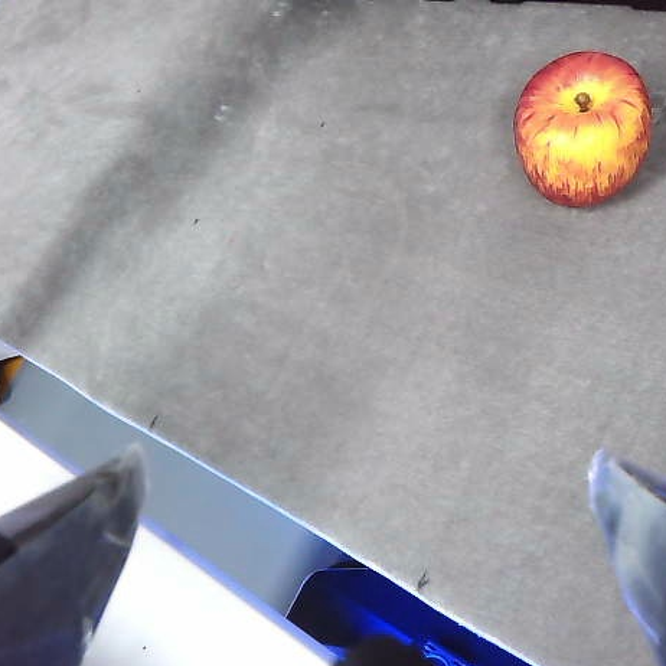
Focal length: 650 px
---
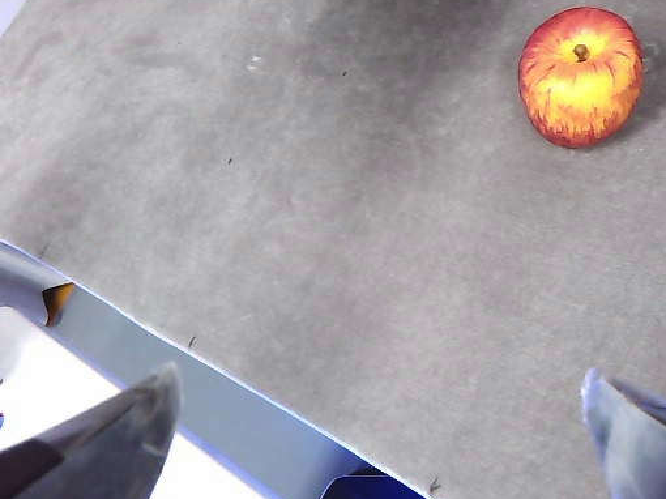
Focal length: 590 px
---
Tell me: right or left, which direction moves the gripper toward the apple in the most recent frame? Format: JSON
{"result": "right"}
